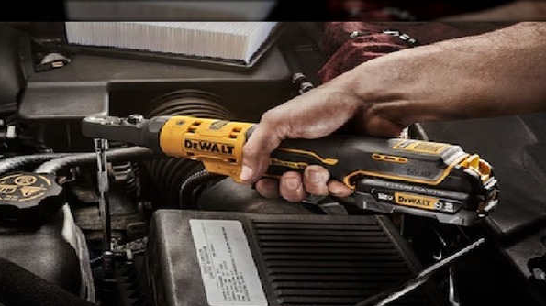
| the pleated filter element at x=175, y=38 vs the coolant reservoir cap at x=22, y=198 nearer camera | the coolant reservoir cap |
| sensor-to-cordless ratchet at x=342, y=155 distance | 38 inches |
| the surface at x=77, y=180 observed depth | 47 inches |
